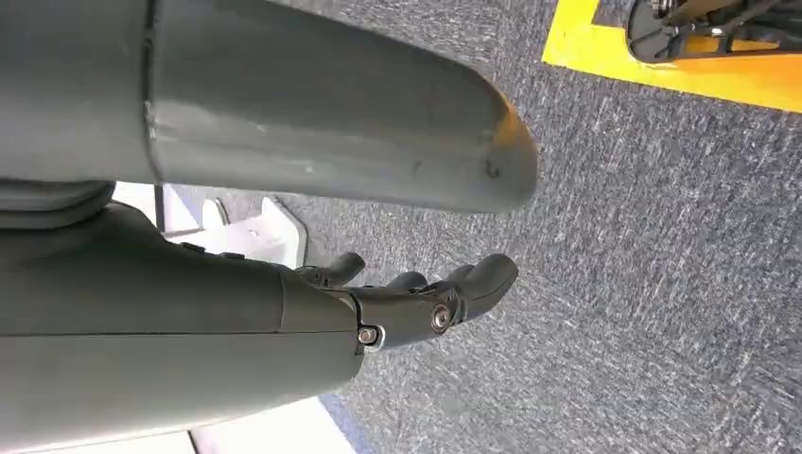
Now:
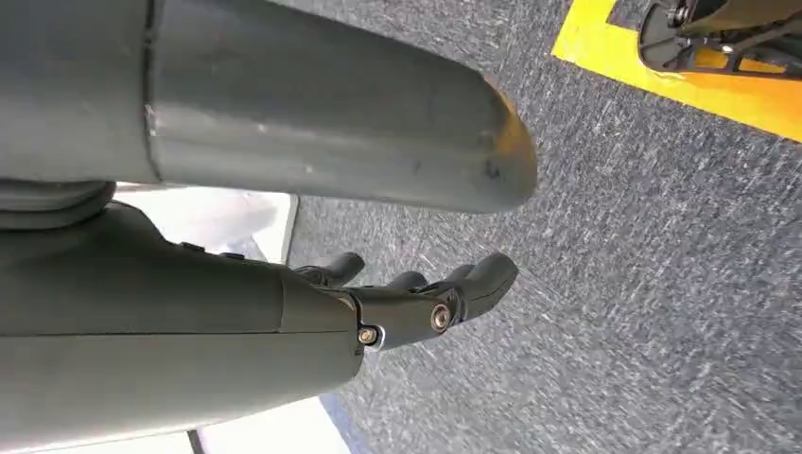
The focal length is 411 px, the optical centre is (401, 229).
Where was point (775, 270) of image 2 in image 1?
[801, 246]
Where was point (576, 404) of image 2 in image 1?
[613, 412]
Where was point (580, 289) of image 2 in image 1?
[600, 291]
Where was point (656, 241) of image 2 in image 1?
[673, 232]
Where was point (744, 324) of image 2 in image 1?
[779, 307]
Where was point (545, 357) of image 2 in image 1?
[573, 366]
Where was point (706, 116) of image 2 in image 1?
[705, 101]
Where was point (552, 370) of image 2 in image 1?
[583, 379]
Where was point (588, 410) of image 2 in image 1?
[627, 418]
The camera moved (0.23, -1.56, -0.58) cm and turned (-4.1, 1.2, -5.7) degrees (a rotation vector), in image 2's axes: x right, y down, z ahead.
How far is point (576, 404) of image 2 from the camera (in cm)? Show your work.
In image 1: (613, 412)
Lens distortion: small
Corrected for the turn = (613, 412) rotated by (4.1, -1.2, 5.7) degrees = (579, 395)
Shift in y = 395 - 404 = -9 px, too small to triangulate
Depth ≈ 61.7 cm
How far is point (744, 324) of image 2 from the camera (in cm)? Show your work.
In image 1: (779, 307)
Lens distortion: small
Corrected for the turn = (779, 307) rotated by (4.1, -1.2, 5.7) degrees = (751, 311)
Shift in y = 311 - 324 = -13 px
Pixels from centre = 311 - 229 = 82 px
Depth = (focal length × move down - pixels from centre × move ahead) / shift = (411 × (-1.56) - 82 × (-0.58)) / (-13) = (-641.16 - (-47.56)) / (-13) = -593.6 / (-13) = 45.7 cm
